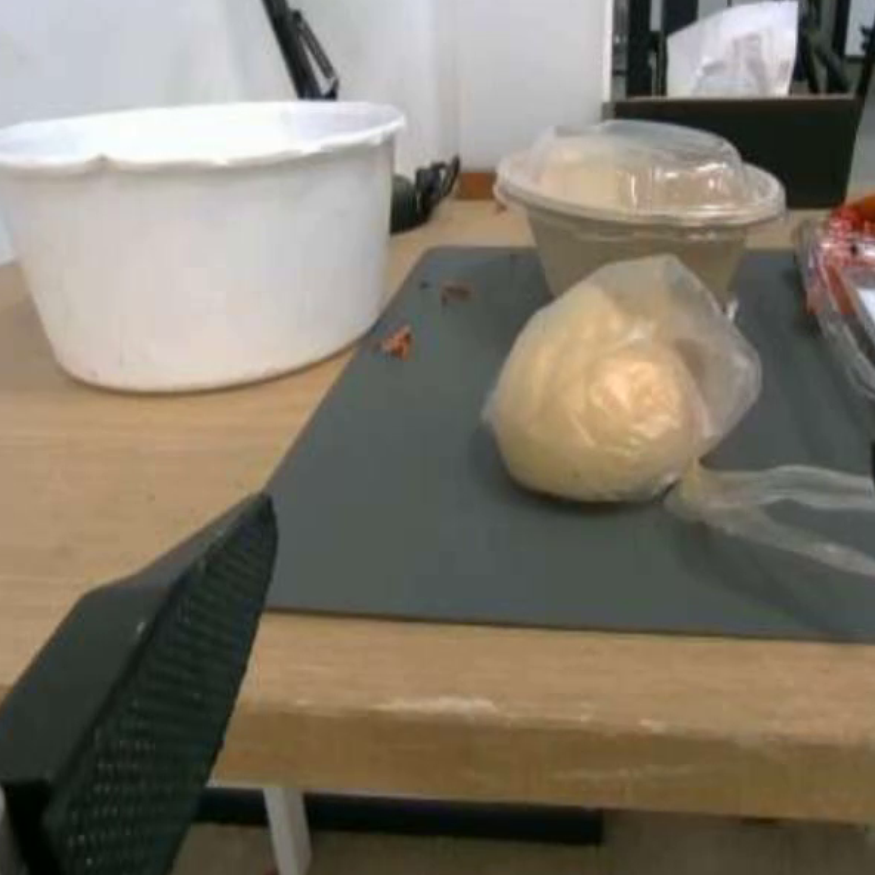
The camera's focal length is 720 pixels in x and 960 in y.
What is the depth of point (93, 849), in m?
0.069
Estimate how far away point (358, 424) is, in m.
0.334
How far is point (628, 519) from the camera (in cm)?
26.1
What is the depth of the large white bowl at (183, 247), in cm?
36.0
